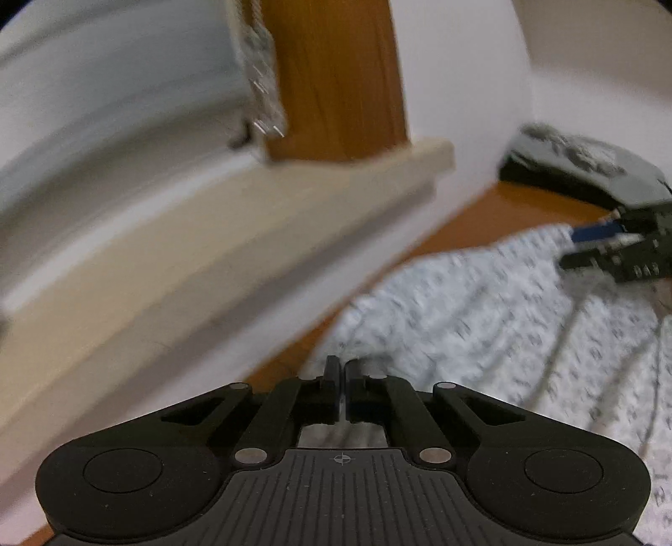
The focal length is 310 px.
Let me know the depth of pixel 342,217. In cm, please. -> That's 20.2 cm.
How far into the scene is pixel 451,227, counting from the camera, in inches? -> It's about 14.6 in away.
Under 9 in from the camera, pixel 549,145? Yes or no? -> no
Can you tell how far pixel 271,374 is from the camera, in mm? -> 230 mm or so.
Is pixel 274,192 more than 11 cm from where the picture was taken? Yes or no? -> yes
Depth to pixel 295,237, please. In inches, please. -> About 7.1 in.
